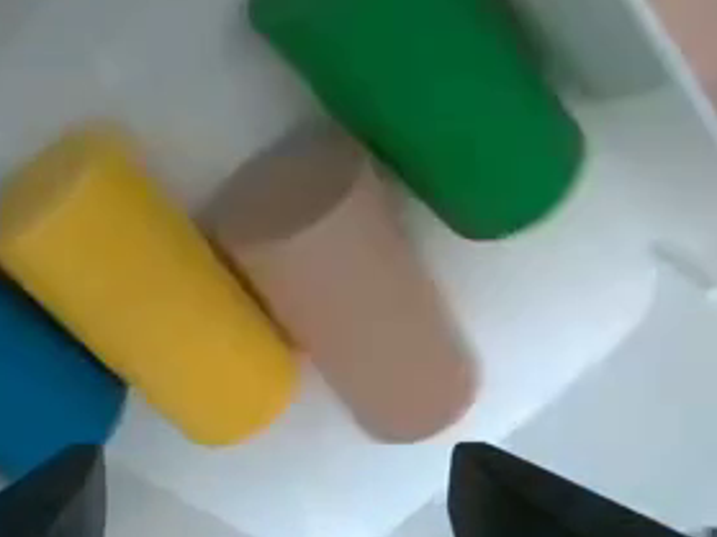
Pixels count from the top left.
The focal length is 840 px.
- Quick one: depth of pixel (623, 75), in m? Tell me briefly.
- In camera coordinates, pixel (623, 75) has a depth of 0.145 m.
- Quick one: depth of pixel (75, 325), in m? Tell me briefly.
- In camera coordinates, pixel (75, 325) has a depth of 0.142 m.
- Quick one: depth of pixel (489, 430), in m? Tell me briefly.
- In camera coordinates, pixel (489, 430) has a depth of 0.230 m.
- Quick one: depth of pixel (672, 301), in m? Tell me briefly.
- In camera coordinates, pixel (672, 301) has a depth of 0.217 m.
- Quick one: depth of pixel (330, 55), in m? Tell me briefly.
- In camera coordinates, pixel (330, 55) has a depth of 0.142 m.
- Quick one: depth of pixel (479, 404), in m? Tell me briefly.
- In camera coordinates, pixel (479, 404) has a depth of 0.225 m.
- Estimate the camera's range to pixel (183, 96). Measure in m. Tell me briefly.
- Pixel (183, 96) sits 0.156 m from the camera.
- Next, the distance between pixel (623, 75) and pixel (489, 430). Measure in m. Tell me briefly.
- Going straight from pixel (623, 75) to pixel (489, 430) covers 0.112 m.
